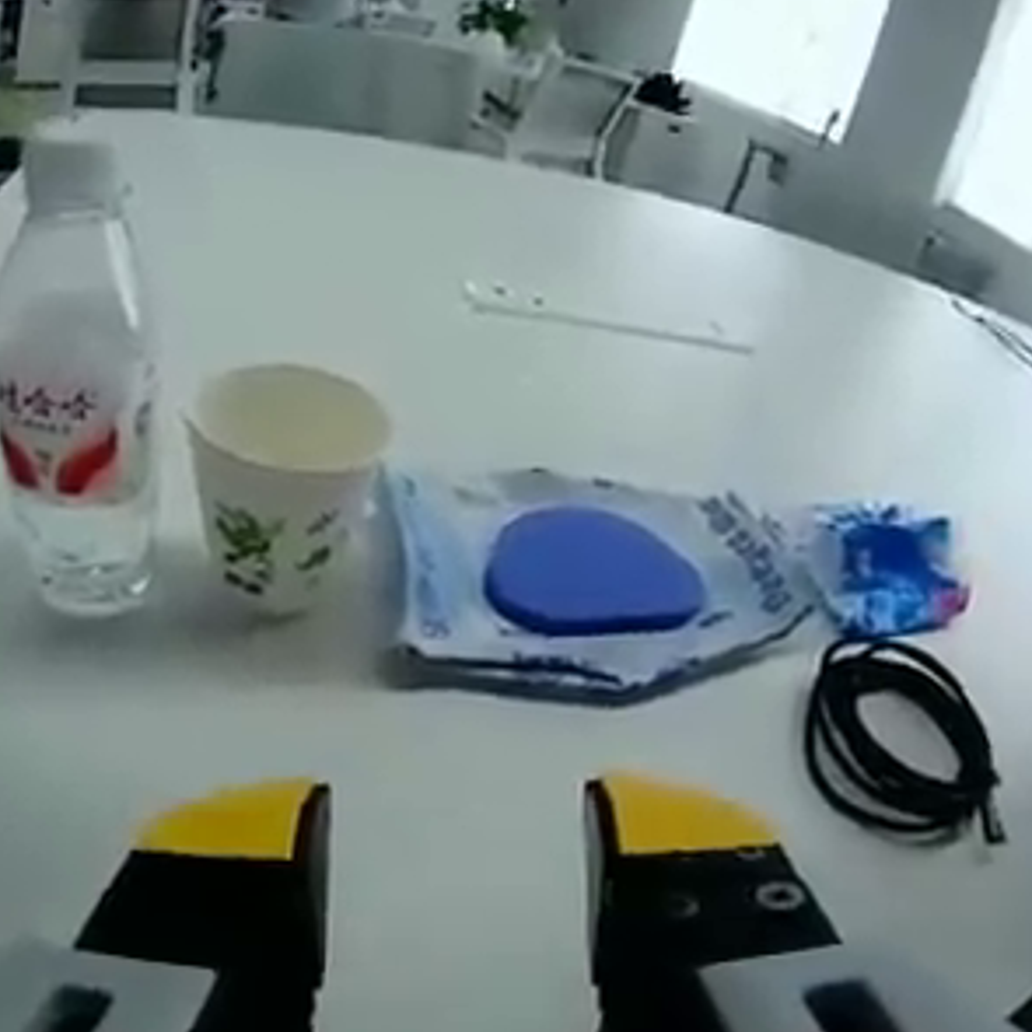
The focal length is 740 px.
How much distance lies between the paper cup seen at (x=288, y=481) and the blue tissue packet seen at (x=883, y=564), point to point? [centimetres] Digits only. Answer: 35
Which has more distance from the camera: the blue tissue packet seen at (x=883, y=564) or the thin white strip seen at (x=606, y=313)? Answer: thin white strip
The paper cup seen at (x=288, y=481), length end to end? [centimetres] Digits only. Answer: 9
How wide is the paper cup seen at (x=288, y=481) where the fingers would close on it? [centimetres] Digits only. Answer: 6
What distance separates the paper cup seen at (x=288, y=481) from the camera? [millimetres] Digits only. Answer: 236
